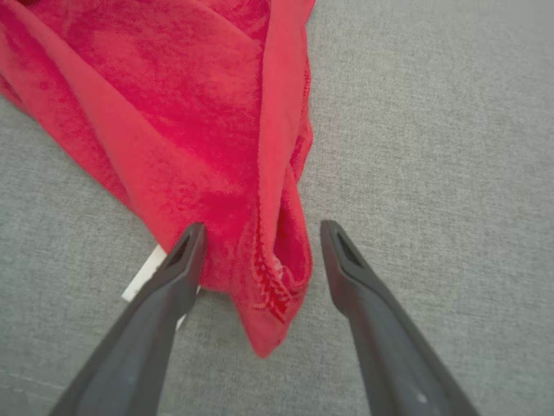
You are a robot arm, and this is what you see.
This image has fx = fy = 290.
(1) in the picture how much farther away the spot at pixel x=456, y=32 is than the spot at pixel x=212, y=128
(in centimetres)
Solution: 7.7cm
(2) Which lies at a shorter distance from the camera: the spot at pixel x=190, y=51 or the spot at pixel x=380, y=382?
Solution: the spot at pixel x=380, y=382
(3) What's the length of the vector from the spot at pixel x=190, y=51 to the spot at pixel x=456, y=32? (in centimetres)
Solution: 19.0cm
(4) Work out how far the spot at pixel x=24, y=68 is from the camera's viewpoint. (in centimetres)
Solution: 12.7cm
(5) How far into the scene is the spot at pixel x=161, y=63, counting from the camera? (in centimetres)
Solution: 13.5cm
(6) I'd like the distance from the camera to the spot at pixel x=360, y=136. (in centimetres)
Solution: 14.7cm
